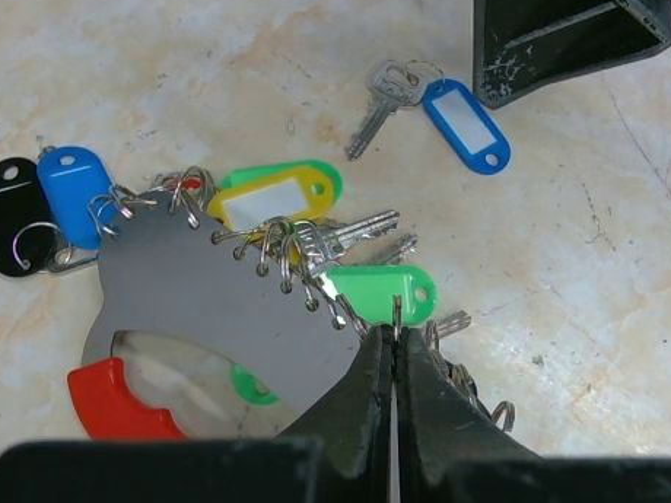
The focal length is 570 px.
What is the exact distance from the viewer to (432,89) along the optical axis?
0.246 meters

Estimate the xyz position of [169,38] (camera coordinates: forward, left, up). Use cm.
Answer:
(25.4, 7.0, 9.1)

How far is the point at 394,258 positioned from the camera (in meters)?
0.219

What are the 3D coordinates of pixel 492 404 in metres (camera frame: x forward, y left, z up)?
(0.202, -0.057, -0.056)

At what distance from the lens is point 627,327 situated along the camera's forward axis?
8.39 inches

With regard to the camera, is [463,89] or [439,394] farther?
[463,89]

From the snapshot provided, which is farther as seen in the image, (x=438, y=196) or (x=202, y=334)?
(x=438, y=196)

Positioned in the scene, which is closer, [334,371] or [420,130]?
[334,371]

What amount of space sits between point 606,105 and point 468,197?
83 millimetres

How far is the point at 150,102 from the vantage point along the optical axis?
0.795 ft

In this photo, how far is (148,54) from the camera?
0.823 feet

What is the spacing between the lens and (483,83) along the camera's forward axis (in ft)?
0.698

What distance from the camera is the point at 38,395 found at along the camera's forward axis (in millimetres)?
200

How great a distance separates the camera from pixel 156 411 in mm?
198

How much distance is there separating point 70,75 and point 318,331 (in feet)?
0.504

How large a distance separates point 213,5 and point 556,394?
0.219 metres

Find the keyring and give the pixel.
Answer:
(213,290)

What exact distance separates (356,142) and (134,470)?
0.213 m
